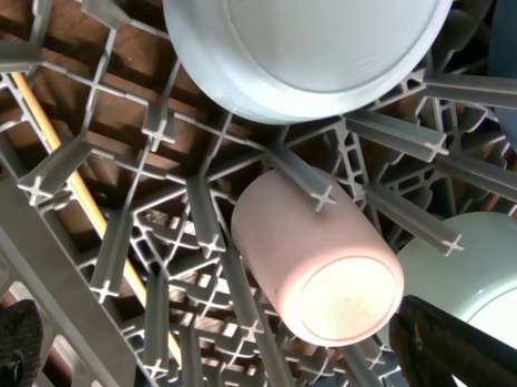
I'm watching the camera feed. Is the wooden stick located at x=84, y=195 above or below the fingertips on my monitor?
In the photo, the wooden stick located at x=84, y=195 is above the fingertips.
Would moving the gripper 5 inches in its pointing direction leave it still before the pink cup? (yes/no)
No.
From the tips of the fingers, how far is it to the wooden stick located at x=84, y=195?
The wooden stick located at x=84, y=195 is 6.0 inches away.
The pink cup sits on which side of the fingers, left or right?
Hmm, right.
